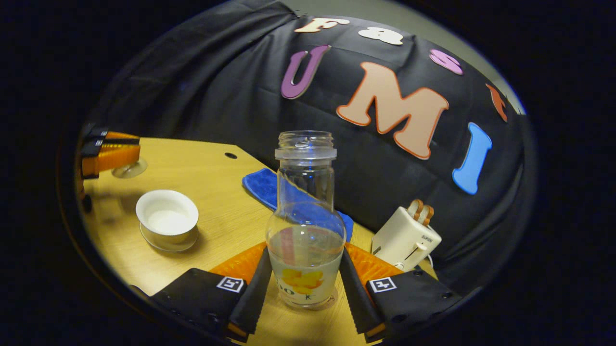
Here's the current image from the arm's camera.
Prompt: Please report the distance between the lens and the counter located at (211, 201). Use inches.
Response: 11.4 inches

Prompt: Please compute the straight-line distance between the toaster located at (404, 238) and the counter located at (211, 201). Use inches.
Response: 17.2 inches

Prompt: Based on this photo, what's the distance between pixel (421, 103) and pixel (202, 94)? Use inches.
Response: 36.3 inches

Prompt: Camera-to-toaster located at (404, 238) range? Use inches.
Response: 10.5 inches

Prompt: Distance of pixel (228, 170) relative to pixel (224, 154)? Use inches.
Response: 6.7 inches

